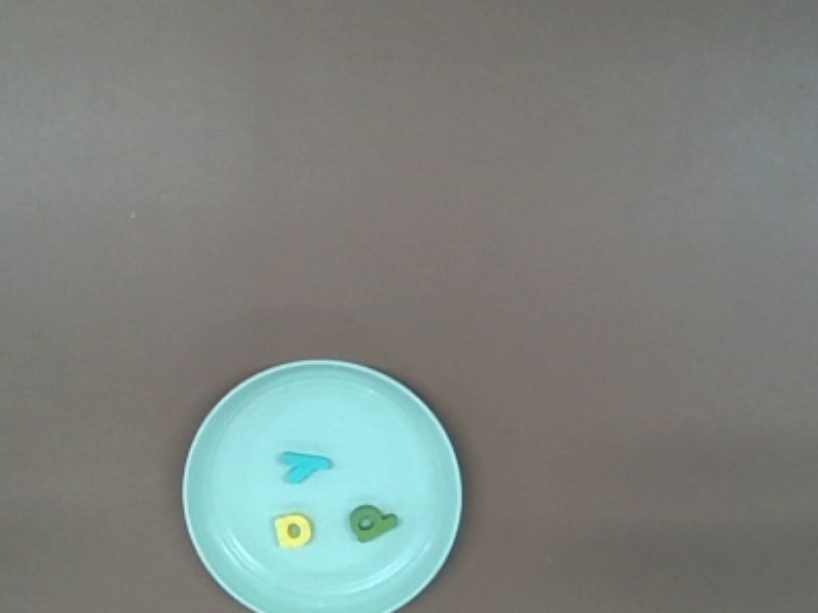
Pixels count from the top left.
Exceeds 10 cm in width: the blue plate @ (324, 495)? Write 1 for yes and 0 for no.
1
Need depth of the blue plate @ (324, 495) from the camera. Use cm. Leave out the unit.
59.1
